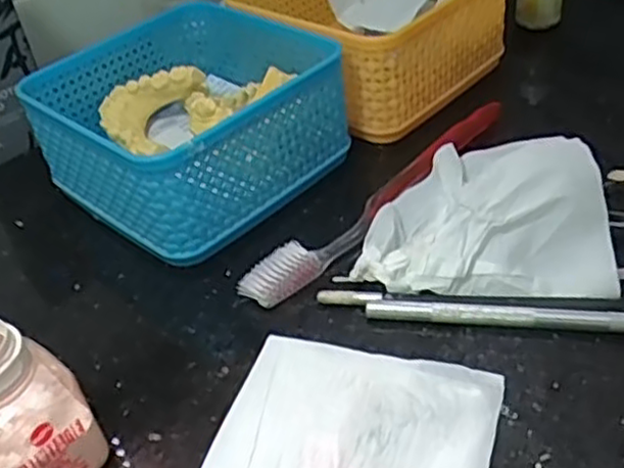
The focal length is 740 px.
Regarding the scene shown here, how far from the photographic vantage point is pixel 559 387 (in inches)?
10.81

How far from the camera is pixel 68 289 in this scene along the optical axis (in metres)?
0.349

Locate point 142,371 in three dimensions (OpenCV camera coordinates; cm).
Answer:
(-7.0, 5.7, 30.5)

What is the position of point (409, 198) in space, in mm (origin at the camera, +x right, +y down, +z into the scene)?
(45, -17, 346)

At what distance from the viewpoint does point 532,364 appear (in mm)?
284

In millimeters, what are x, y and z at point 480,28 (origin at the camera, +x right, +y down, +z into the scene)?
(98, -120, 430)

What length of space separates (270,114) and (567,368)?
17.2cm

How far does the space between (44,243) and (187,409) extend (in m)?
0.142

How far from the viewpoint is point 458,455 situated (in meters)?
0.254

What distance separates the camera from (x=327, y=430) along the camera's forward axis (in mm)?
267

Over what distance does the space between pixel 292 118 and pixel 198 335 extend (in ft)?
0.376

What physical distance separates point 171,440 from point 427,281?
0.121 meters

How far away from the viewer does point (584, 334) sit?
292 millimetres

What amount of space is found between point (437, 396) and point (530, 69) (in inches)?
14.42

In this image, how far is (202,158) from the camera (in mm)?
326

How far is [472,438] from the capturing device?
0.845ft

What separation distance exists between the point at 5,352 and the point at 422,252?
167 mm

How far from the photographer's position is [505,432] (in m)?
0.264

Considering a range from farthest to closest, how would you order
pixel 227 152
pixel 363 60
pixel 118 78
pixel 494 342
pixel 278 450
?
pixel 118 78 > pixel 363 60 > pixel 227 152 > pixel 494 342 > pixel 278 450

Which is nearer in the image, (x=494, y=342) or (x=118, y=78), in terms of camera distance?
(x=494, y=342)

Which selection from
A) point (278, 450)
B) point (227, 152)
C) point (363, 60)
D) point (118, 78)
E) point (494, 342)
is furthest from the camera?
point (118, 78)

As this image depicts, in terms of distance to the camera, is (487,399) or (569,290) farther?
(569,290)

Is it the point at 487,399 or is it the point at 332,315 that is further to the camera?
the point at 332,315
